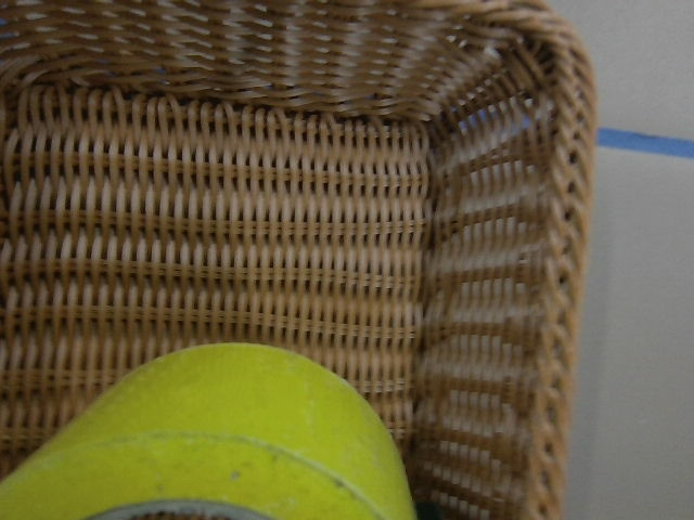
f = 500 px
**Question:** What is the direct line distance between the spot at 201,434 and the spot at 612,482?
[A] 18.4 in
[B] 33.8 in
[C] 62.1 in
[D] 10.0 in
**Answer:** D

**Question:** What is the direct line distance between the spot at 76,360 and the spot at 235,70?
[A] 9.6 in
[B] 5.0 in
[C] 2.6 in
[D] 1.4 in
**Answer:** B

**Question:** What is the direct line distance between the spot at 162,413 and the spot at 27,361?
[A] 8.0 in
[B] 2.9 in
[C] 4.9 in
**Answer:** C

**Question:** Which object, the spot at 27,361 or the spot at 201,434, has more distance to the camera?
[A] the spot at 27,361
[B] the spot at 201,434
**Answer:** A

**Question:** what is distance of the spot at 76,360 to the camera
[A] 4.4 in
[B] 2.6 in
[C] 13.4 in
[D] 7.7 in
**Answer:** D

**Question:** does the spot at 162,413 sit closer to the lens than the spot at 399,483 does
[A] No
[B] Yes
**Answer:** B

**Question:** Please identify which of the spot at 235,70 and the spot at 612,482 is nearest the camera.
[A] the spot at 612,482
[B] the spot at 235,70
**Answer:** B

